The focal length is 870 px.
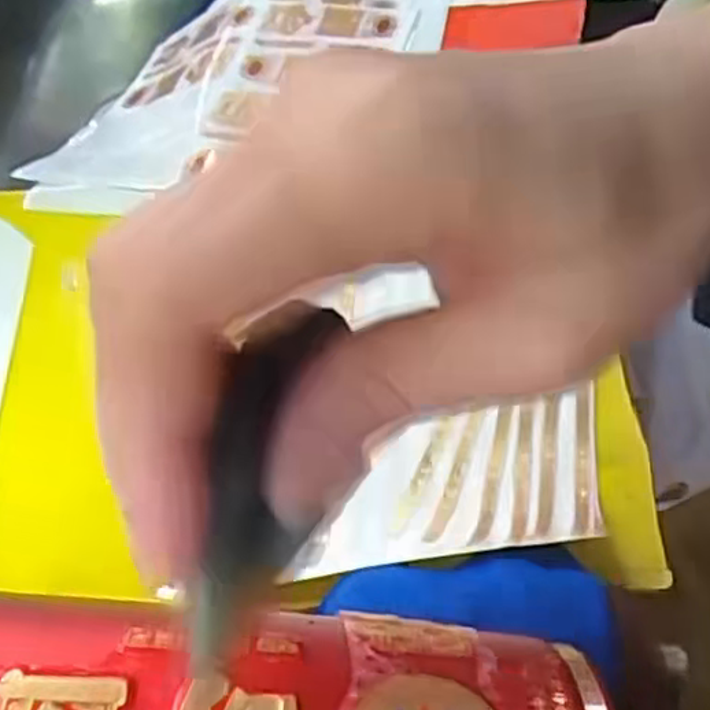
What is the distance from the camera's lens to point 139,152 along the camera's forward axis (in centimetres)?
51.0

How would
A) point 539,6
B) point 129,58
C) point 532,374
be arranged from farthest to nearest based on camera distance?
point 129,58 > point 539,6 > point 532,374

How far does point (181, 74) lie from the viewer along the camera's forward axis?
0.57 meters

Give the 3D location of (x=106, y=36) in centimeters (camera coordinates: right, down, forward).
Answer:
(-21.0, -26.9, 74.9)

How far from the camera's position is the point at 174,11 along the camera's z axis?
774 mm

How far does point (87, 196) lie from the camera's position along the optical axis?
18.87 inches

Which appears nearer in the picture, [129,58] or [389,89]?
[389,89]

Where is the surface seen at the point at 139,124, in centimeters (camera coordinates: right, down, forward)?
(-13.3, -14.2, 54.4)

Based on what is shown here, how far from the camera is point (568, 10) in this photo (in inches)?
22.59

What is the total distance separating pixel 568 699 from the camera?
19.9 centimetres

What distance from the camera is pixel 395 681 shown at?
0.19 meters

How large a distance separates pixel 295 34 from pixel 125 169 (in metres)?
0.15

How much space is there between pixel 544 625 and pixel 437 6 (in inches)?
17.14

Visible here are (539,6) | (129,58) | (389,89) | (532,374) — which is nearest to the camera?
(389,89)

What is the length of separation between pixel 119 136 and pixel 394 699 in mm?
436

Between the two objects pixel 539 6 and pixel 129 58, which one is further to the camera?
pixel 129 58

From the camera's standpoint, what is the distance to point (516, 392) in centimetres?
15.7

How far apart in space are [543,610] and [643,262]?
14.7 cm

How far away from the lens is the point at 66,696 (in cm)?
18.1

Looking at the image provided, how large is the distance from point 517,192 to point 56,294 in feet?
1.20

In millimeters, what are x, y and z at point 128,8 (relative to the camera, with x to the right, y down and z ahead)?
(-192, -293, 753)

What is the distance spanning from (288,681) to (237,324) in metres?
0.10
